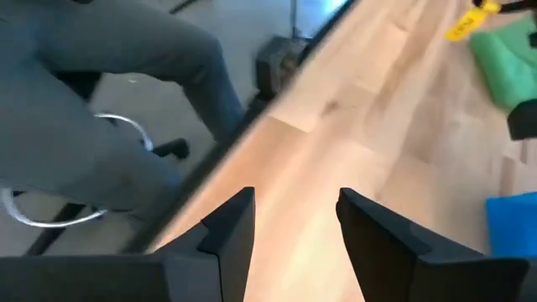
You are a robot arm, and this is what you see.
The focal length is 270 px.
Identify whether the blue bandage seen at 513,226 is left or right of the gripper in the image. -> right
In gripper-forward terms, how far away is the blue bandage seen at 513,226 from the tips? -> 8.0 cm
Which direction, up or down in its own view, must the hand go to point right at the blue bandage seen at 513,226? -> down
